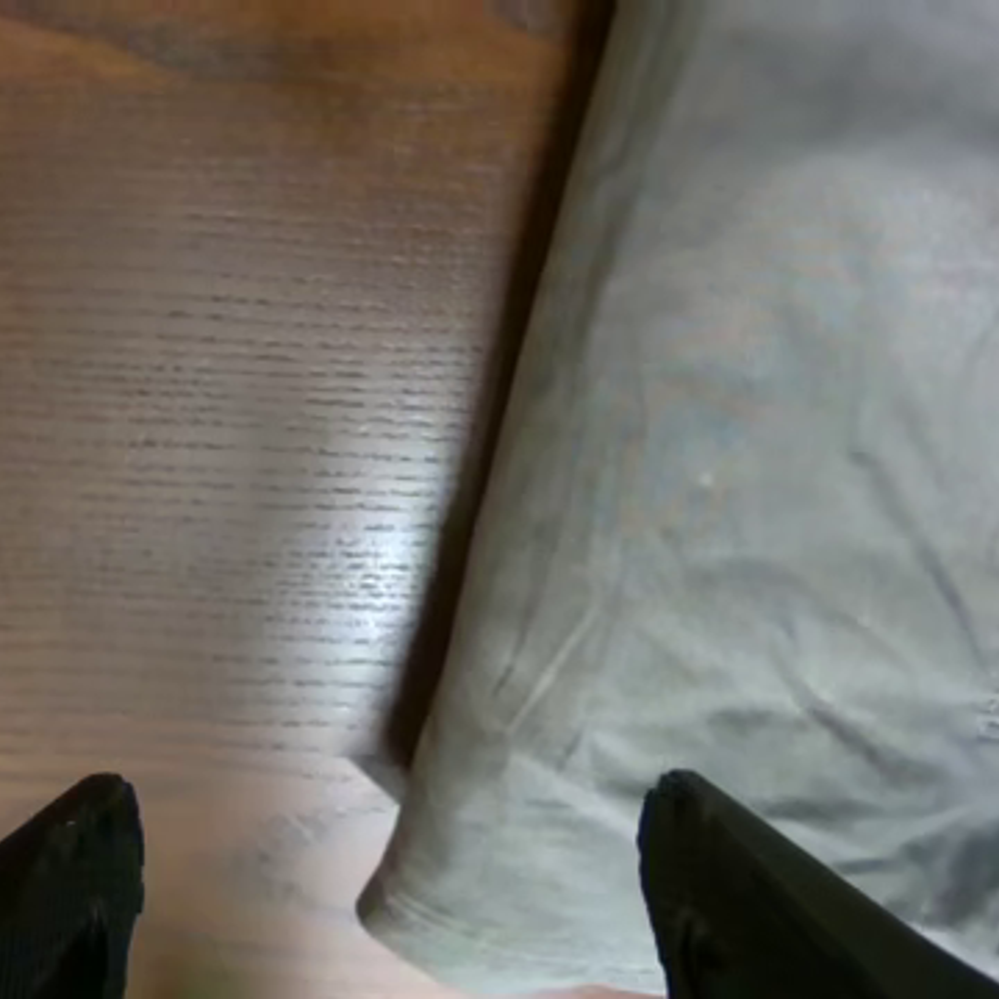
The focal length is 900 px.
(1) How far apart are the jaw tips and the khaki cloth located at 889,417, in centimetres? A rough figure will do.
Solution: roughly 17 cm
